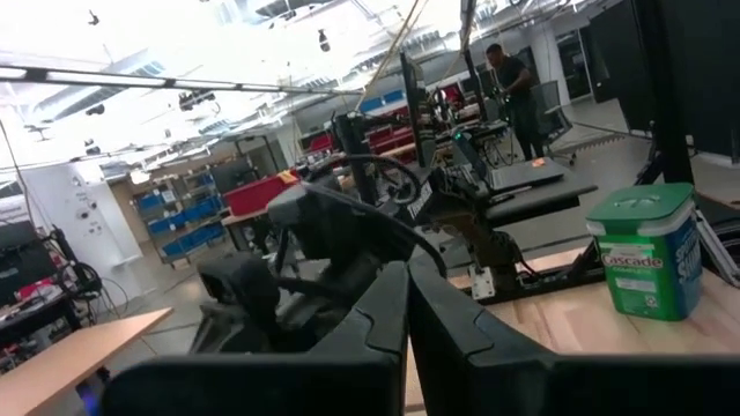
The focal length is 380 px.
Query: What's the range from the camera to the spot at pixel 526,214?
Result: About 128.1 cm.
Query: Which object has the greater depth, the green tub at pixel 648,250 or the spot at pixel 434,35?
Result: The spot at pixel 434,35.
Query: which one is more distant the spot at pixel 616,215 or the spot at pixel 39,281
Result: The spot at pixel 39,281.
Query: Please give distance of the spot at pixel 606,260 from the green tub at pixel 648,250.
Result: About 7.3 cm.
